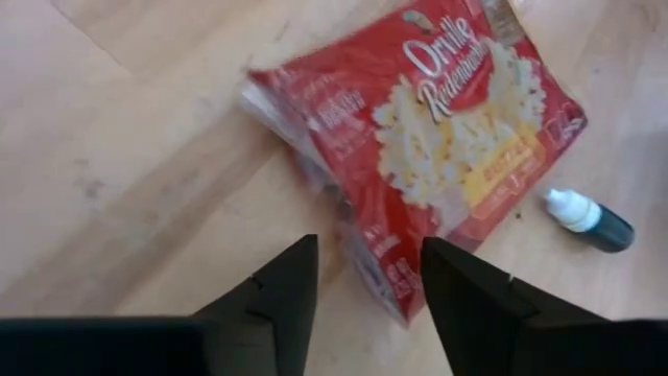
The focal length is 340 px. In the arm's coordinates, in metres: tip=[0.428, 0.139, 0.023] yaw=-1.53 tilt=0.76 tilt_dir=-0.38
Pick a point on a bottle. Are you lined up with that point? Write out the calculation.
Bottle: at (582, 215)
Spot straight below the gripper: (368, 247)
Gap right in the picture ≈ 0.112 m
Gap up in the picture ≈ 0.021 m
Picture right, in the arm's axes = (cos(yaw), sin(yaw)) = (cos(-1.53), sin(-1.53)) = (0.041, -0.999)
Picture up, in the arm's axes = (-sin(yaw), cos(yaw)) = (0.999, 0.041)
Move = gap right · picture right + gap up · picture up = 0.112 · (0.041, -0.999) + 0.021 · (0.999, 0.041) = (0.026, -0.111) m
New position = tip + move = (0.428, 0.139) + (0.026, -0.111) = (0.454, 0.028) m
Length of the move = √(0.026² + (-0.111)²) = 0.114 m
Lined up (within 0.02 m)? 0.114 ≥ 0.02, so no
